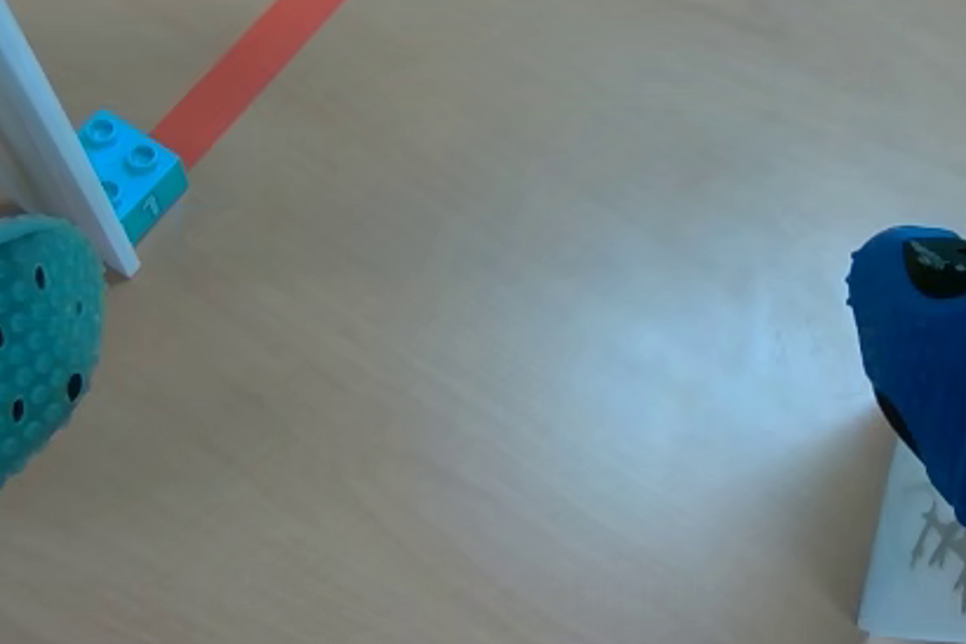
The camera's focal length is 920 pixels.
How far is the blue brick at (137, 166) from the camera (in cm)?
30.1
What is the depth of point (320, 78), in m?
0.345
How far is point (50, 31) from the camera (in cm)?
33.1
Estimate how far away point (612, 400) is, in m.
0.319
